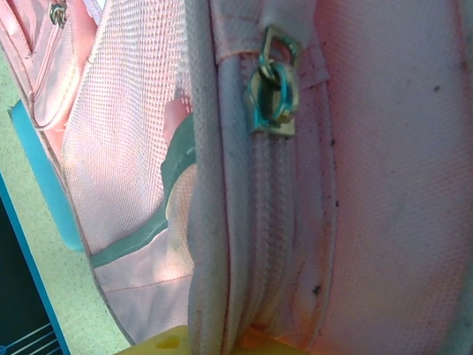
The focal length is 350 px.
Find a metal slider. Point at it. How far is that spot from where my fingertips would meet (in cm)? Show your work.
Where the fingertips would meet: pixel (208, 343), depth ~ 9.3 cm
Metal slider: pixel (274, 87), depth ~ 6.6 cm
Forward = object depth - fingertip depth = 6.6 - 9.3 = -2.7 cm
Right of the fingertips ~ 1.2 cm
Down from the fingertips ~ -5.9 cm
Straight-line distance = sqrt(forward**2 + right**2 + down**2) = sqrt((-2.7)**2 + 1.2**2 + (-5.9)**2) = 6.6 cm
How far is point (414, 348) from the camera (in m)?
0.08
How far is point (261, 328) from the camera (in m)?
0.08
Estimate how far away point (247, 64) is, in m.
0.07
